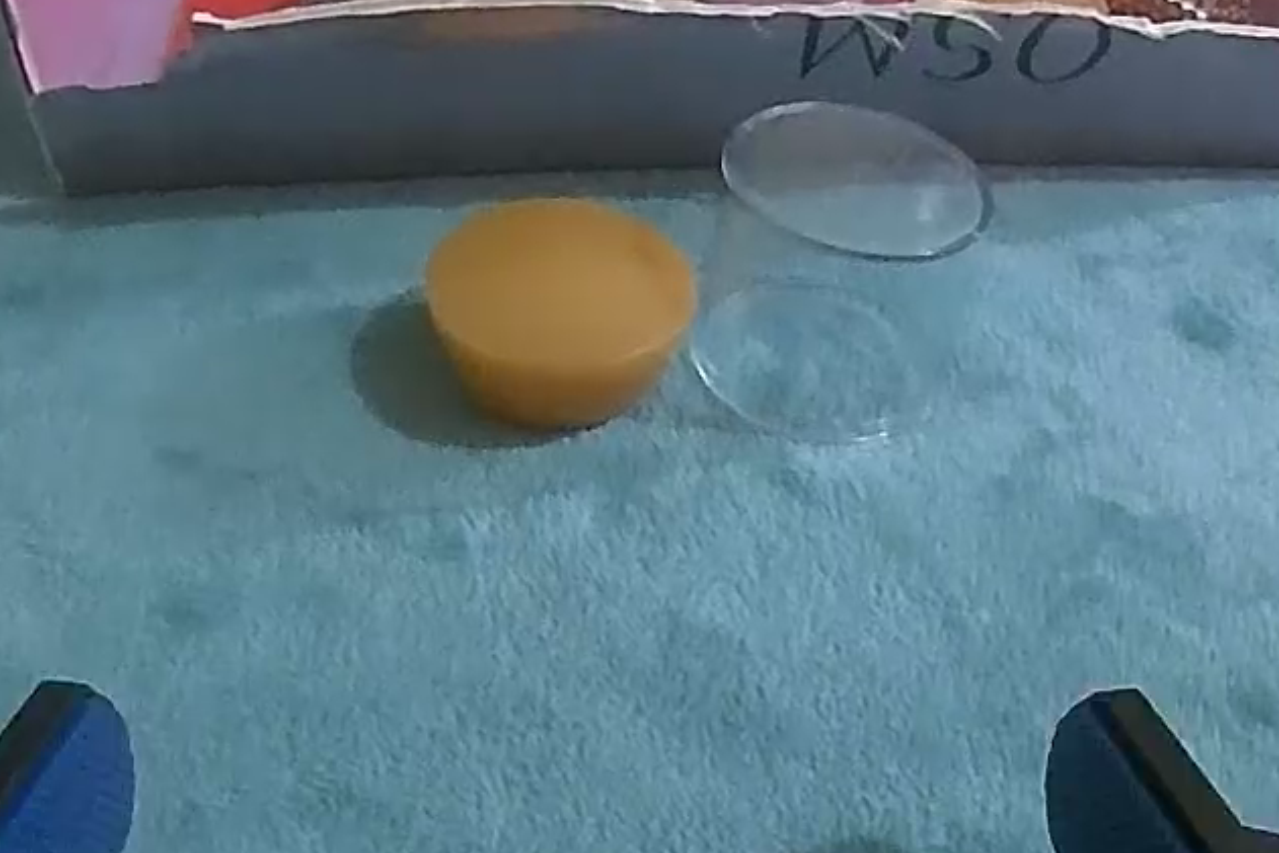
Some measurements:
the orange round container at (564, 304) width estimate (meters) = 0.035
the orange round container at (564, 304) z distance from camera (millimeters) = 170
